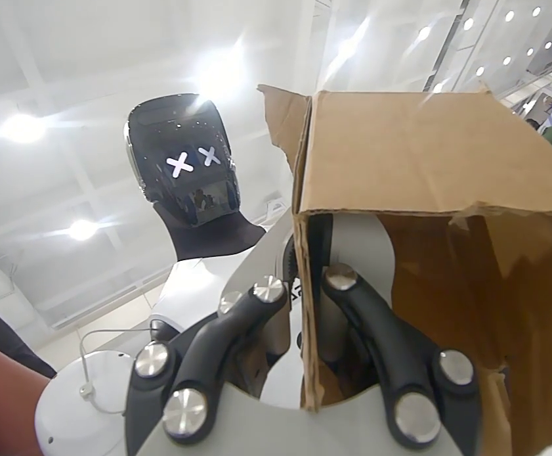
Operator: the depth at point 111,281?
Robot: 4889 mm.
Operator: Point 94,68: less than 1000 mm from camera?
Robot: Nope.
Operator: What is the depth value of point 161,351?
Robot: 78 mm.
Operator: How far is point 161,351 away from point 94,68?
Robot: 4051 mm.
